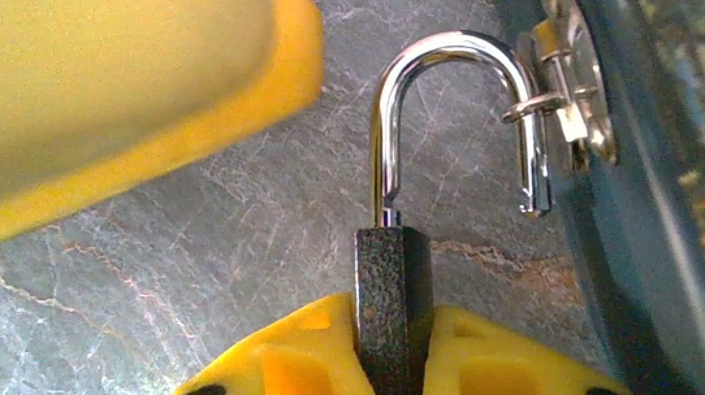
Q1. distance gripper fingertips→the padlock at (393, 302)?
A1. 0.020 metres

